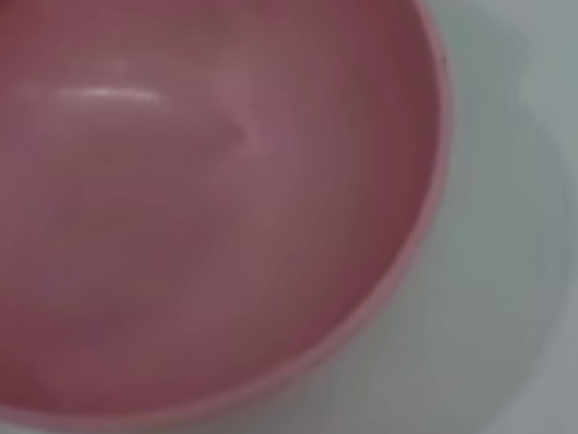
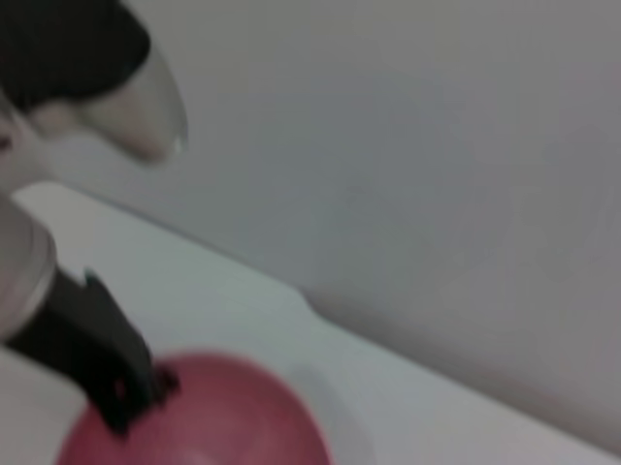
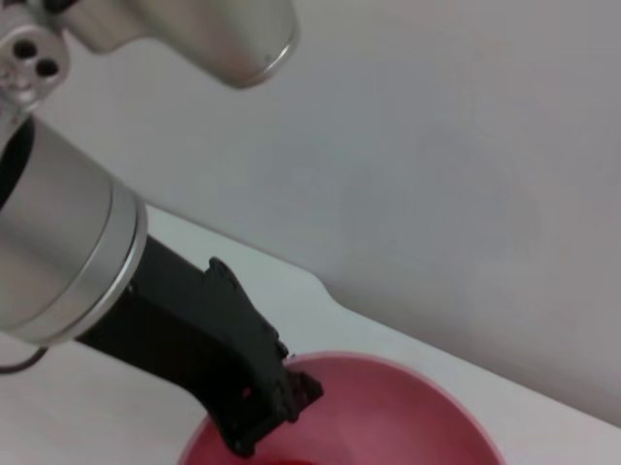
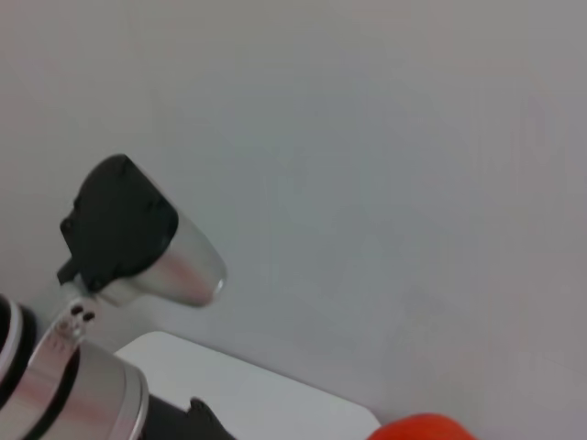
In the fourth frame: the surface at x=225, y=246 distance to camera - 25 inches
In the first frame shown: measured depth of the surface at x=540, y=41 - 15 inches
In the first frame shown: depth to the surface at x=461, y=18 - 16 inches
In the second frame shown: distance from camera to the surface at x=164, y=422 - 15 inches
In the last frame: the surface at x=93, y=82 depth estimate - 26 inches
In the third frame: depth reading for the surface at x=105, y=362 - 19 inches
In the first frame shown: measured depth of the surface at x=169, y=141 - 12 inches
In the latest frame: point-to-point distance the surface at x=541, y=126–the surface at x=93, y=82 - 20 inches
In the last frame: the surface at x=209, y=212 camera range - 25 inches
